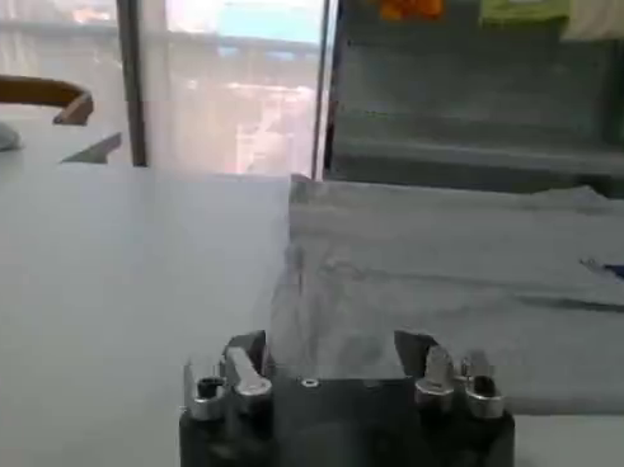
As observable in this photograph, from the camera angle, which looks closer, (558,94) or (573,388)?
(573,388)

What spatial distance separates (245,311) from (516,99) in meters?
1.399

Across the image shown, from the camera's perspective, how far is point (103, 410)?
7.17 inches

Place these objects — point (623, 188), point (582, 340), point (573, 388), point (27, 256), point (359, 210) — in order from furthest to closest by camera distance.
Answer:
1. point (623, 188)
2. point (359, 210)
3. point (27, 256)
4. point (582, 340)
5. point (573, 388)

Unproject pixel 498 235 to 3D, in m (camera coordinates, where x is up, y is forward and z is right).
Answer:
(-0.002, 0.403, 0.179)

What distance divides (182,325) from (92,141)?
477 millimetres

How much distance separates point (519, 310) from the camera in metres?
0.282

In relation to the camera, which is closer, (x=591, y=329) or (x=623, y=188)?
(x=591, y=329)

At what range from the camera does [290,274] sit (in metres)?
0.302

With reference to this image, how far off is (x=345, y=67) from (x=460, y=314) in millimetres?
1192

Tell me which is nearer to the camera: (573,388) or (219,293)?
(573,388)

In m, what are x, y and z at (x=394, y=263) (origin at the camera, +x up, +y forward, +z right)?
(-0.024, 0.334, 0.065)

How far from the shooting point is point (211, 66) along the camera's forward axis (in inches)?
60.25

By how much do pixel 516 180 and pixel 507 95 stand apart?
0.931 feet

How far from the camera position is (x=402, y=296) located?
0.943 ft

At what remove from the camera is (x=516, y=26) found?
3.095 feet

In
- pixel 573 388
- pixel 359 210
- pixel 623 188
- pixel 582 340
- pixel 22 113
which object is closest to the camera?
pixel 573 388

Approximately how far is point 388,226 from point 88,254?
0.841 ft

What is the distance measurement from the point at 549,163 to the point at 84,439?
45.13 inches

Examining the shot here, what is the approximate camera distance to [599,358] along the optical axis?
0.244m

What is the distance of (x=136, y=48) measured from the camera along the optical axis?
4.946 ft

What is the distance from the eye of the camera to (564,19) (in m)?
0.933

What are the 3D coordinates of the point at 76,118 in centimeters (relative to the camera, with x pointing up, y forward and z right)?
(33.2, 120.1, -68.0)
